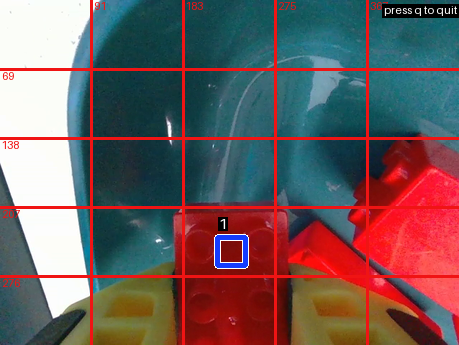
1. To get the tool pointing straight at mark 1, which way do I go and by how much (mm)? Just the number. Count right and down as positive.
[-1, -18]
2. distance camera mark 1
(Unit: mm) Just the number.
79
